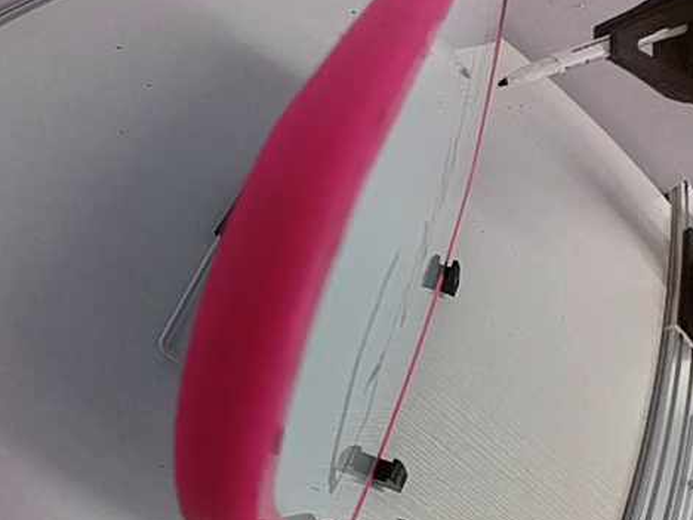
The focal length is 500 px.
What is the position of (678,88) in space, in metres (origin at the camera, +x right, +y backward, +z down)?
(0.176, -0.217, -0.090)

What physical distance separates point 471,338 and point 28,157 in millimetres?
354

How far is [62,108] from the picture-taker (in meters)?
0.327

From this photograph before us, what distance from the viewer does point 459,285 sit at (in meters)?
0.401

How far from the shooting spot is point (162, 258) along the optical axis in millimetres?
308

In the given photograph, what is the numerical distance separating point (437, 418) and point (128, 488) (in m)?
0.208

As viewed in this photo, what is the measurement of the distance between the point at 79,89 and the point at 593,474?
52.9 centimetres

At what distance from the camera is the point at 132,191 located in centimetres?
32.0

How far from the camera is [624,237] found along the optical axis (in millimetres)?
555

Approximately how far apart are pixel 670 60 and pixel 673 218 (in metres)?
0.526

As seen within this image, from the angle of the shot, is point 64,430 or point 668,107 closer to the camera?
point 64,430

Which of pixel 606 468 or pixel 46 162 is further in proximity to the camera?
pixel 606 468

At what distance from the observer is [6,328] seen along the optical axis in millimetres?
245

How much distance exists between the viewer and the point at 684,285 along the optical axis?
553mm

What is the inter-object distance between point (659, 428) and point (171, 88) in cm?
55.8

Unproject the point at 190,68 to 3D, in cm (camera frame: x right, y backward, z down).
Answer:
(-13.0, -39.4, -16.4)

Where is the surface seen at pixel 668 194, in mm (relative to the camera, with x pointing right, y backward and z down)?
(520, -700, -108)

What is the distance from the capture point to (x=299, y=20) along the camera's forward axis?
0.488 meters

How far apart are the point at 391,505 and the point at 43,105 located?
37.7 centimetres

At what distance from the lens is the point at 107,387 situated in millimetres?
257

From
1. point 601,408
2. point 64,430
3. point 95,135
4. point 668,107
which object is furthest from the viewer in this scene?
point 668,107

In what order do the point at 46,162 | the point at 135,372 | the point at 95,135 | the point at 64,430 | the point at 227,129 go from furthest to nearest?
1. the point at 227,129
2. the point at 95,135
3. the point at 46,162
4. the point at 135,372
5. the point at 64,430
